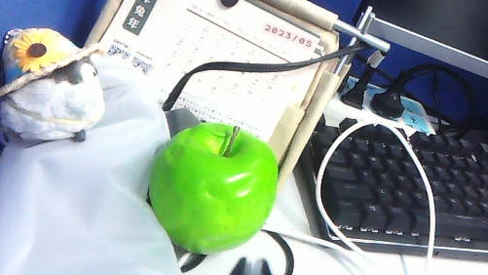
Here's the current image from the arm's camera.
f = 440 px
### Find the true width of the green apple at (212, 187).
Approx. 7.7 cm

